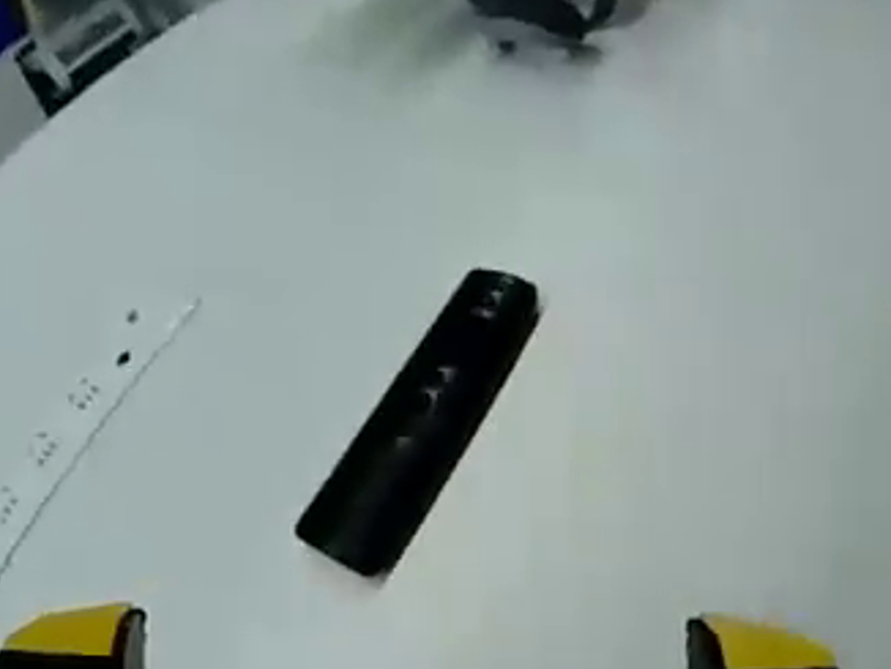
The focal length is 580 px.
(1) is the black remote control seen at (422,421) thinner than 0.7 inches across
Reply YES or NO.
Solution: NO.
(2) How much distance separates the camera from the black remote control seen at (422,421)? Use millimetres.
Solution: Approximately 237 millimetres.
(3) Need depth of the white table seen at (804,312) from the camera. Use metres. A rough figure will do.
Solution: Approximately 0.24 metres.
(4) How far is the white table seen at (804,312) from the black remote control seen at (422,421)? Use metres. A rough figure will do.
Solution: Approximately 0.19 metres.
